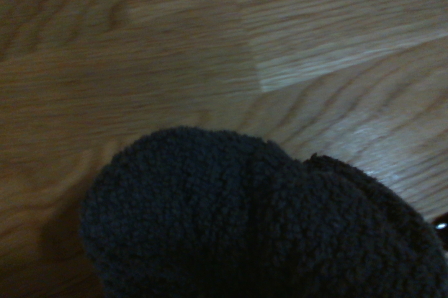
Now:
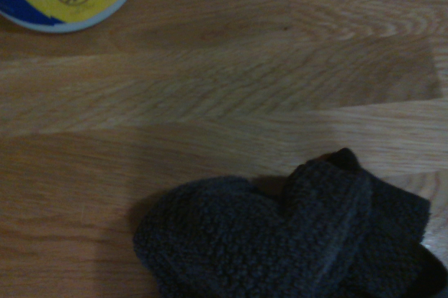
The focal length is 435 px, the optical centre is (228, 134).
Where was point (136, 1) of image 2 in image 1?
out of view
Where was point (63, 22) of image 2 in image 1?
out of view
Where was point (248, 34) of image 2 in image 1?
out of view
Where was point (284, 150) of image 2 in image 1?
out of view
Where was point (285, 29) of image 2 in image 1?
out of view
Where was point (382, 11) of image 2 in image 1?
out of view
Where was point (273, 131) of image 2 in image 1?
out of view
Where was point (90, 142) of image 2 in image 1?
out of view
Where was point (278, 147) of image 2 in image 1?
out of view
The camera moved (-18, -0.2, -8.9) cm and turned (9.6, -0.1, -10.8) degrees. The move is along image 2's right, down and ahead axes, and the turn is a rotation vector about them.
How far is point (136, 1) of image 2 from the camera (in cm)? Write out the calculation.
Same point in image 1: out of view, so can't triangulate
Depth ≈ 28.3 cm
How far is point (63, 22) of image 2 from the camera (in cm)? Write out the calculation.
Same point in image 1: out of view, so can't triangulate
Depth ≈ 25.8 cm
